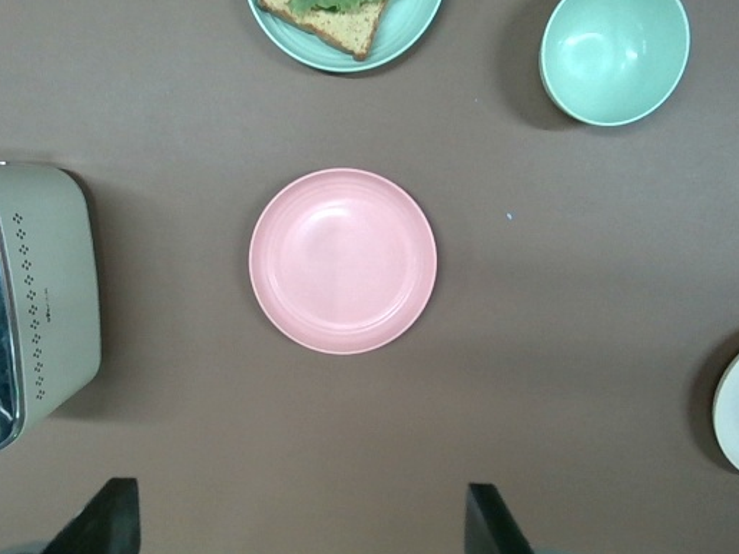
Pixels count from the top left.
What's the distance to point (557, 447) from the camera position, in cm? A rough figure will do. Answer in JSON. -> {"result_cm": 65}
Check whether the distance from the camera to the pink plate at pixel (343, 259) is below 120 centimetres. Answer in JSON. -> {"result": true}
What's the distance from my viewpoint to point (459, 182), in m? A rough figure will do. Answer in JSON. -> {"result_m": 0.60}
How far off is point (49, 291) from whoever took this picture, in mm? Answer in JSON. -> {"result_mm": 493}
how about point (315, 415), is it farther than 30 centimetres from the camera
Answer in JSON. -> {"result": true}
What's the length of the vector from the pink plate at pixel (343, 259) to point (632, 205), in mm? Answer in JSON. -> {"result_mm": 315}
